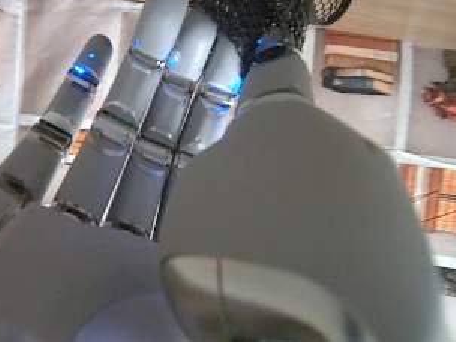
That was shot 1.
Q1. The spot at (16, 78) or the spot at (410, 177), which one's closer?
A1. the spot at (16, 78)

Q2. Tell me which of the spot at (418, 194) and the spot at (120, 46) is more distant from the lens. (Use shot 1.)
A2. the spot at (418, 194)

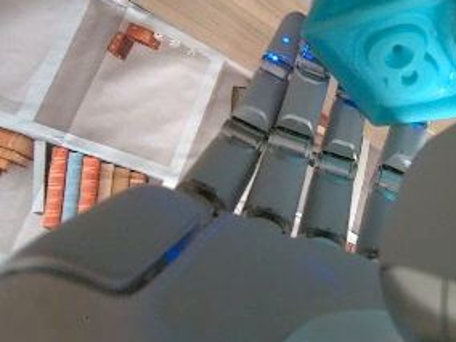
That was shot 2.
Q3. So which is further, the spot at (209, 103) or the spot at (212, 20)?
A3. the spot at (209, 103)

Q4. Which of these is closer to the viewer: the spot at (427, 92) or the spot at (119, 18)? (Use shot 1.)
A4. the spot at (119, 18)

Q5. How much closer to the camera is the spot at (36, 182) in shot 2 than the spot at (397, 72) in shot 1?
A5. 3.5 inches

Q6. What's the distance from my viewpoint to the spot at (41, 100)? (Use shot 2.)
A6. about 22.6 inches

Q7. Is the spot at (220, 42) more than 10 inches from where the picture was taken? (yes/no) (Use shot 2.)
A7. yes

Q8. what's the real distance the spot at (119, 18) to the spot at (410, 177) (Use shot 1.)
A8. about 22.2 inches

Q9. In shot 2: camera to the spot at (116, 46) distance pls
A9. about 23.2 inches

